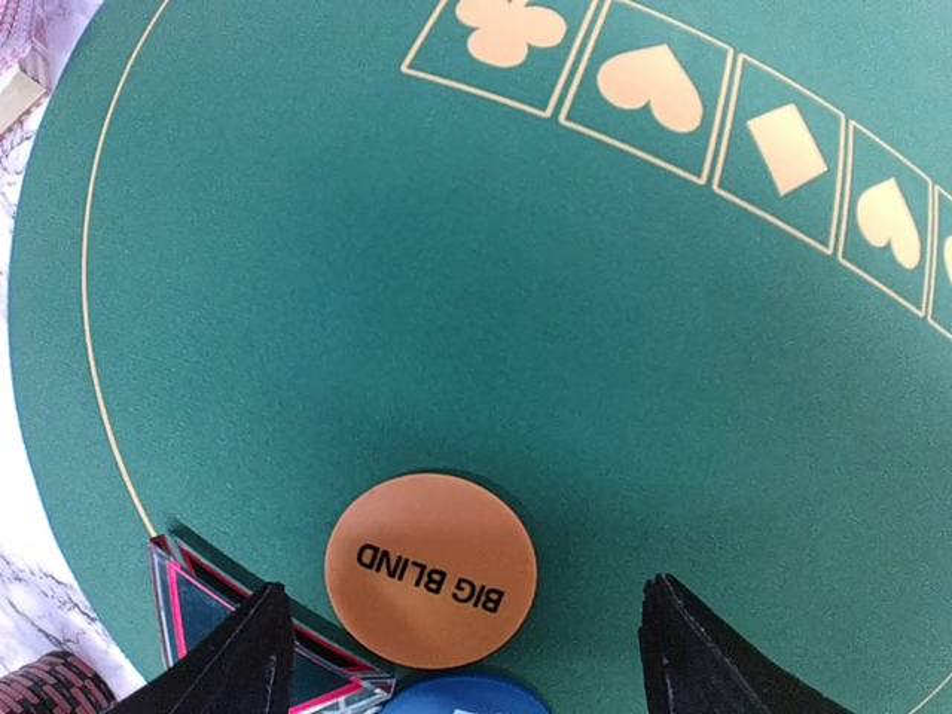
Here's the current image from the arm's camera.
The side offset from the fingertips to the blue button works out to 4 mm left.
